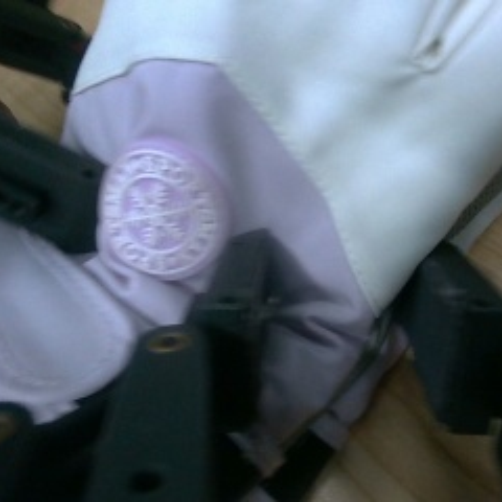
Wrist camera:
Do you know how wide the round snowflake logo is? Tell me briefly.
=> From the image, the width of the round snowflake logo is estimated at 2.6 cm.
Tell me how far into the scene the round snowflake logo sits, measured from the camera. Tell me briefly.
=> The depth of the round snowflake logo is 9.5 cm.
